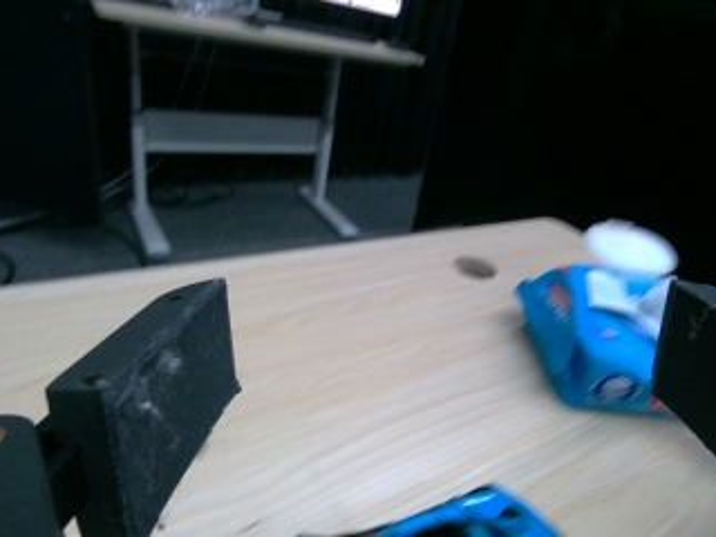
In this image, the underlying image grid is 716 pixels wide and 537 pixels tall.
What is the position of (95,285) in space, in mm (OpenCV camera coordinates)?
(-206, 13, 401)

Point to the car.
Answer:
(453, 520)

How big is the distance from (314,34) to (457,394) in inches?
66.98

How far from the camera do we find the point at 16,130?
142.0 cm

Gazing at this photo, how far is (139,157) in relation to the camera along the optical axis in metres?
1.772

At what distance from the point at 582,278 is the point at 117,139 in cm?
195.1

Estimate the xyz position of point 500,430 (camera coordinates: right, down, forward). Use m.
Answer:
(0.099, 0.112, 0.328)

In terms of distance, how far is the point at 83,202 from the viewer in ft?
4.993

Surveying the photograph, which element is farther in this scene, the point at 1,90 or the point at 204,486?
the point at 1,90

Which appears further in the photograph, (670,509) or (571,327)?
(571,327)

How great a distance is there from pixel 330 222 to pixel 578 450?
190.9 centimetres

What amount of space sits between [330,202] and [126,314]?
2.089 metres

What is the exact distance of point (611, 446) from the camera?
0.330 meters

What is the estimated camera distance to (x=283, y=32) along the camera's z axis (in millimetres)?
1667

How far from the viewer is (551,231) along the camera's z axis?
0.661 metres

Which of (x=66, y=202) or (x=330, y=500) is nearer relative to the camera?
(x=330, y=500)

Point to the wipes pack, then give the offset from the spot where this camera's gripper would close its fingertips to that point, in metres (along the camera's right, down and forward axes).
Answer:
(589,334), offset (0.150, 0.041, 0.229)

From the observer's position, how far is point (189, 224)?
78.24 inches

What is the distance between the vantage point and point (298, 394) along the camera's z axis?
0.332m
